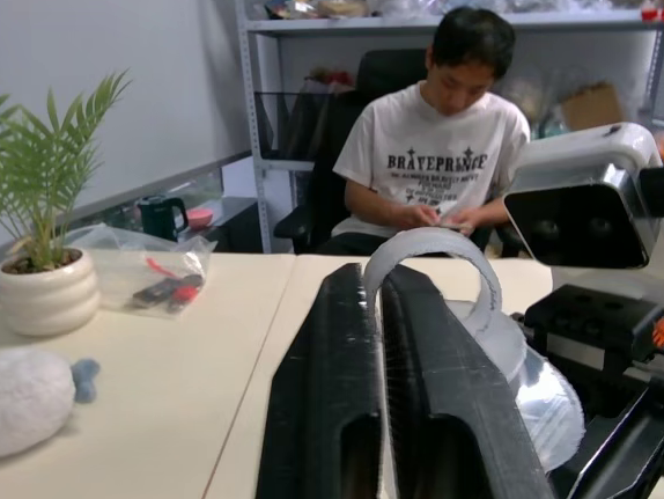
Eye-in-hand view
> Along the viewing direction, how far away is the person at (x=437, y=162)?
about 1.15m
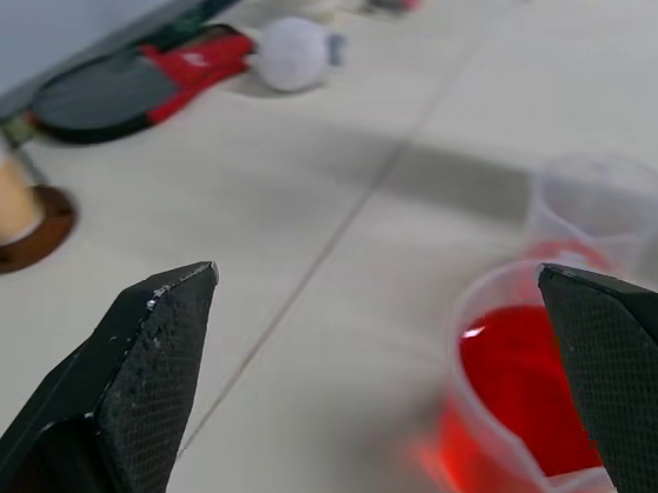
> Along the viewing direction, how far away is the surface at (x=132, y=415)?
about 0.06m
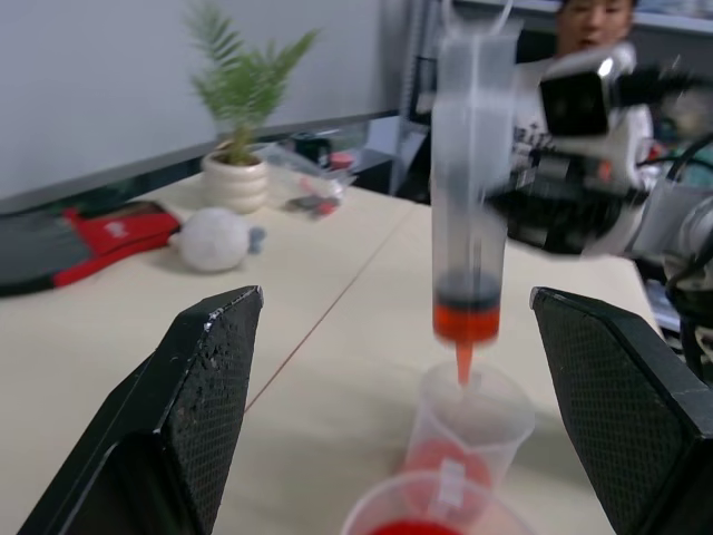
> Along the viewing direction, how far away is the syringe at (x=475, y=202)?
about 0.21m
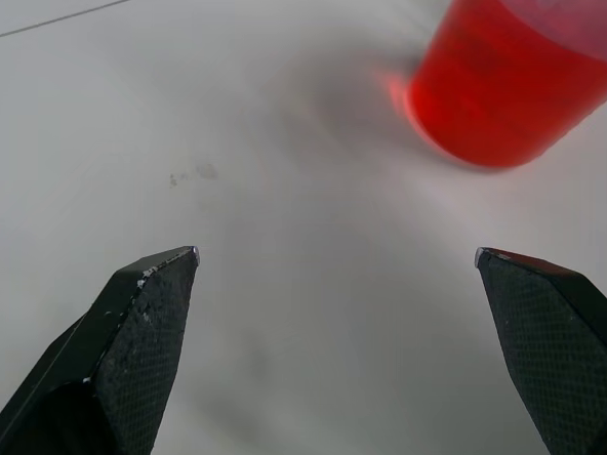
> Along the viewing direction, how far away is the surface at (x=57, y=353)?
about 0.06m
